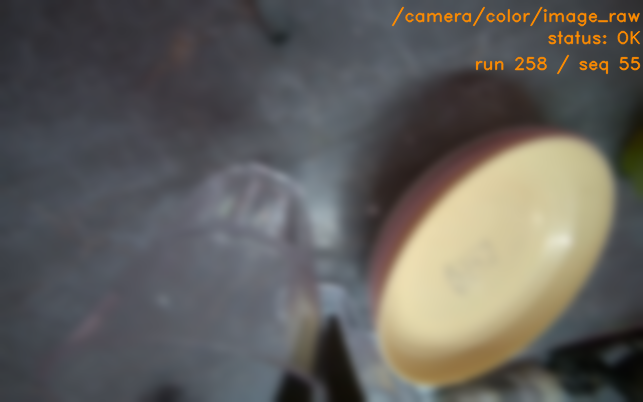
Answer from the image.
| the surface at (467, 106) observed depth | 17.2 cm. |
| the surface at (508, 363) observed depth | 31.0 cm. |
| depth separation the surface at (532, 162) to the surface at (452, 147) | 3.5 cm. |
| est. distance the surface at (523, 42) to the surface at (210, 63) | 21.6 cm. |
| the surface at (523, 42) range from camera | 16.1 cm. |
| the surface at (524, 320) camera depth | 21.5 cm. |
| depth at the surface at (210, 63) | 14.1 cm. |
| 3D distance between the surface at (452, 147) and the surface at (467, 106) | 2.9 cm. |
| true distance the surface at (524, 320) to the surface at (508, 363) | 15.5 cm. |
